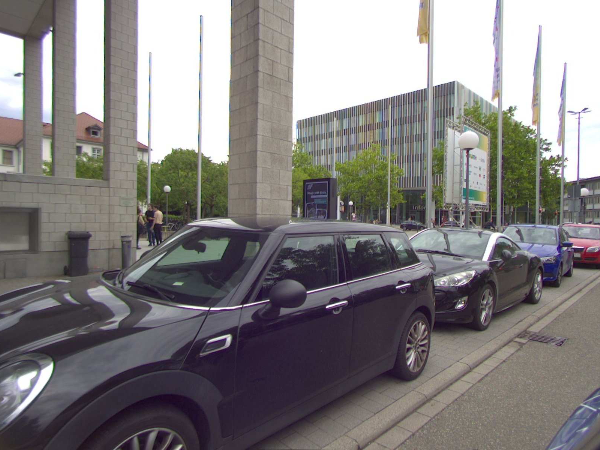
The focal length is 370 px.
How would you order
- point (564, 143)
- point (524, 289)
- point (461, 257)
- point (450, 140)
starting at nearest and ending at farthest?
point (461, 257) < point (524, 289) < point (450, 140) < point (564, 143)

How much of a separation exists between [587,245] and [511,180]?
20486 mm

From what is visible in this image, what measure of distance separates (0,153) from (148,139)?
50.1 meters

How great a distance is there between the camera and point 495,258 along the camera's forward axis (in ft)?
18.4

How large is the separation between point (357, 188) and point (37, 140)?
104ft

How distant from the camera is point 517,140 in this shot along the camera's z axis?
32.5 m

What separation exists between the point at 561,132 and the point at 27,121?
26721 mm

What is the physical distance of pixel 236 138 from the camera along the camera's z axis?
5.15m

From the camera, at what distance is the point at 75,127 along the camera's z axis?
12902 mm

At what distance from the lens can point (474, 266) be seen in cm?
513

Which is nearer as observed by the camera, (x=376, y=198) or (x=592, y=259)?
(x=592, y=259)

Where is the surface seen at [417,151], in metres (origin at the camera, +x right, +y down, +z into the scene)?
(24.80, -14.82, 78.73)

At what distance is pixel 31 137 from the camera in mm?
16351

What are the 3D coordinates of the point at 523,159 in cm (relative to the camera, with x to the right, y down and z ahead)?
(1950, -552, 3283)

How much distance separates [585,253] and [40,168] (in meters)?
22.0

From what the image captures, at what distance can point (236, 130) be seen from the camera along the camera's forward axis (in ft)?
16.9

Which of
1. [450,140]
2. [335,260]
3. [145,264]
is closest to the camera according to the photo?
[145,264]

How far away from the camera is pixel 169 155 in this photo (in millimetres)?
26855

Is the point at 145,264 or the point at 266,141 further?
the point at 266,141

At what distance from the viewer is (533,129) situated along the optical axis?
106ft

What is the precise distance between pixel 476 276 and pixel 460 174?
12193mm

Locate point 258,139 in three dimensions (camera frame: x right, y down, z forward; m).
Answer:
(-0.54, -1.08, 4.85)
